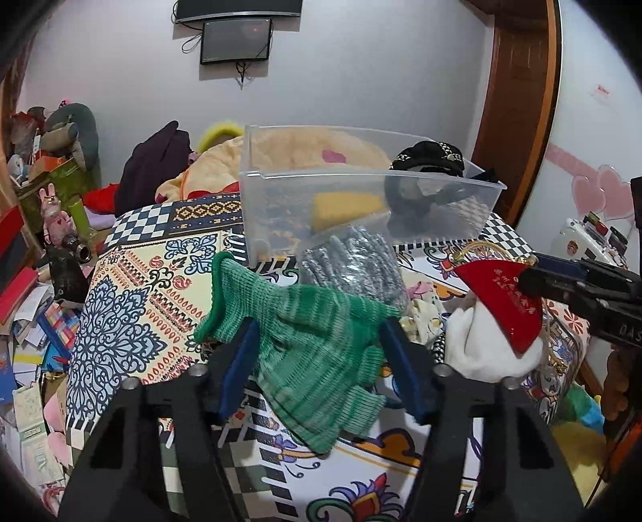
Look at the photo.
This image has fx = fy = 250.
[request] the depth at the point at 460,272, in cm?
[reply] 15.0
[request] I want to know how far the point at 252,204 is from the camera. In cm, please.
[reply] 15.0
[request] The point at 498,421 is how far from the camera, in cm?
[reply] 4.8
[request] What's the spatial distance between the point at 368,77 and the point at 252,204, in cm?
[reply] 169.8
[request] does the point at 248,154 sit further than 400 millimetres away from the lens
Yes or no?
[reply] No
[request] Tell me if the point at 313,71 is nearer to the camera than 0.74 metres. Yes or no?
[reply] No
